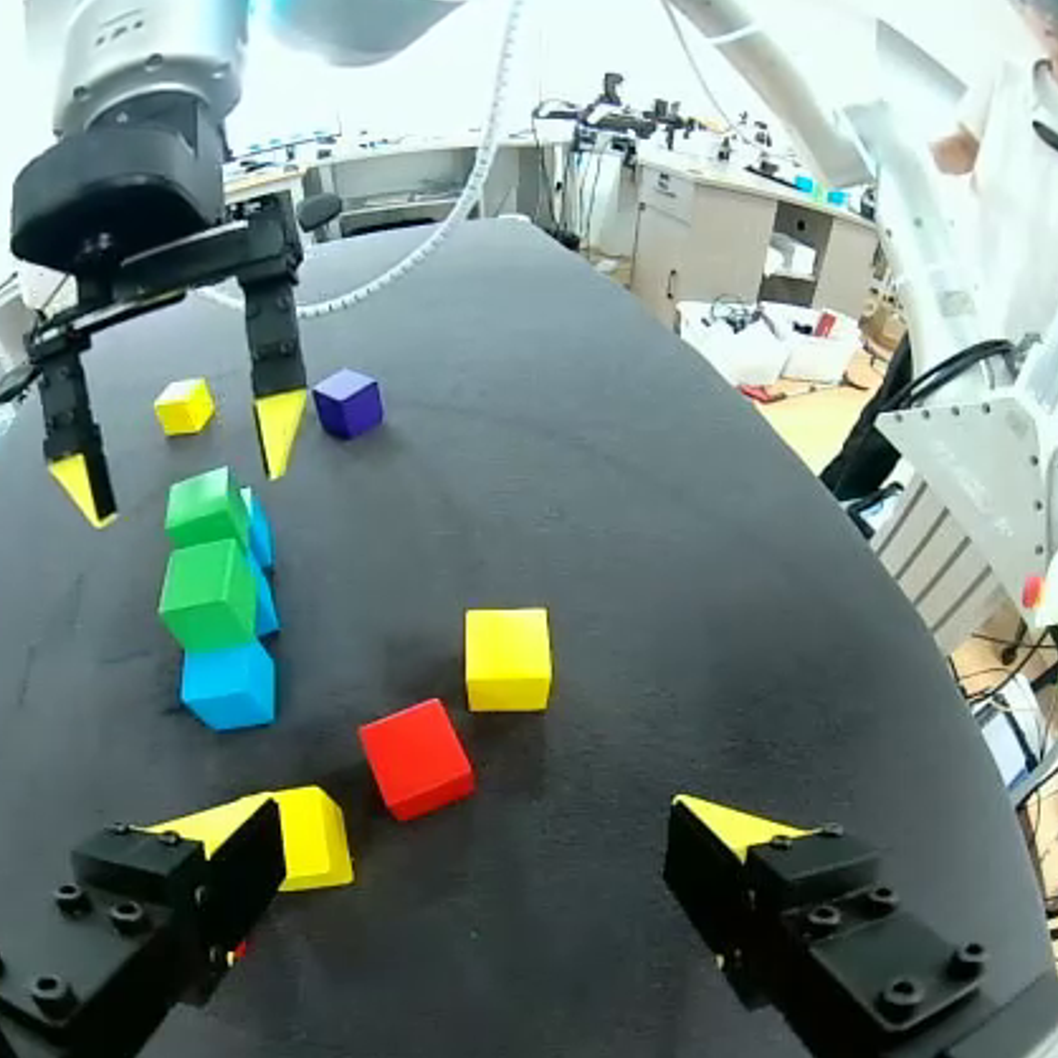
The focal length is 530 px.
1. Please determine how far apart the red cube seen at (x=411, y=747) and the green cube seen at (x=208, y=591) are.
(a) 9.2 cm (b) 17.7 cm (c) 4.7 cm
a
2. Please determine how far apart the blue cube seen at (x=226, y=687) and the yellow cube seen at (x=507, y=641) are.
(a) 2.4 cm (b) 4.0 cm (c) 10.8 cm (d) 6.6 cm
c
3. the yellow cube seen at (x=507, y=641) how wide
(a) 1.8 cm (b) 3.0 cm (c) 8.0 cm (d) 4.9 cm
b
4. Find the distance between the blue cube seen at (x=226, y=687) and the camera.
(a) 12.0 cm (b) 28.8 cm (c) 18.6 cm
c
